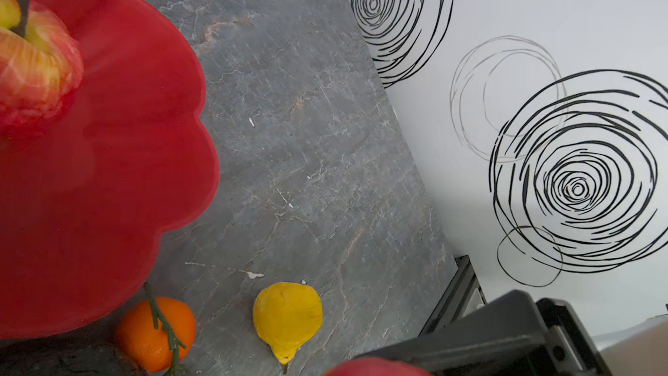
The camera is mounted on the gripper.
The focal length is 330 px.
Input: If I'm looking into the lens and want the wrinkled yellow pear-like fruit at pixel [289, 309] moved next to the red apple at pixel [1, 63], do I move it to my left or right? Format: JSON
Output: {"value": "right"}
Input: If a lamp at the camera lit two equally pale objects, which would get less light, the red apple or the wrinkled yellow pear-like fruit at pixel [289, 309]? Format: JSON
Output: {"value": "the wrinkled yellow pear-like fruit"}
Input: If the red apple were pushed directly toward the centre of the photo, which way would it move in the image, left or right? Format: JSON
Output: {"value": "right"}
Input: With only the camera's flash lighting them and equally reflective surfaces, which should I tell someone will look dimmer, the wrinkled yellow pear-like fruit at pixel [289, 309] or the red apple? Format: JSON
Output: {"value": "the wrinkled yellow pear-like fruit"}
Input: Sweeping your eyes across from the left edge, would the red flower-shaped fruit bowl at pixel [46, 220] be seen after or before the midpoint? Format: JSON
Output: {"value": "before"}
